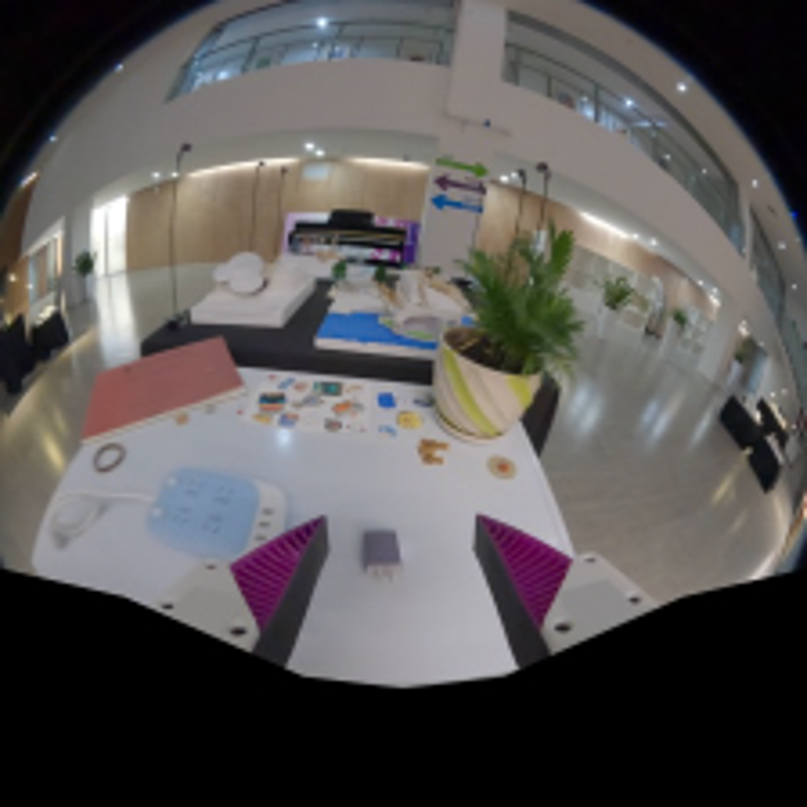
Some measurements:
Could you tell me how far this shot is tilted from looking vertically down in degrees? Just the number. 56
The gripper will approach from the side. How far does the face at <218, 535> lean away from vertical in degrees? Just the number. 81
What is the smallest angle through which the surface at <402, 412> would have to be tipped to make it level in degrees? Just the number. 1
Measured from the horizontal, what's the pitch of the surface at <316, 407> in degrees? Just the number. 2
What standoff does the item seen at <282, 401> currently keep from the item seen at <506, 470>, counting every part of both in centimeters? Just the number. 19.6
